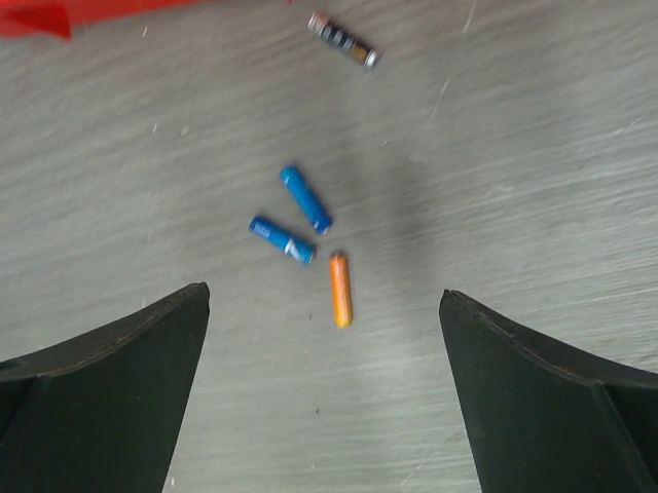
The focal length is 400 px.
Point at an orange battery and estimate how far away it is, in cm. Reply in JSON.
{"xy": [339, 269], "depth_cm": 23.4}
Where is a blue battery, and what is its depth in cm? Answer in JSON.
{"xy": [291, 177], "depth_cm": 23.0}
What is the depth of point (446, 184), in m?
0.22
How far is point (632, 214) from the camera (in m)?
0.20
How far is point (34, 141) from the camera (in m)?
0.28
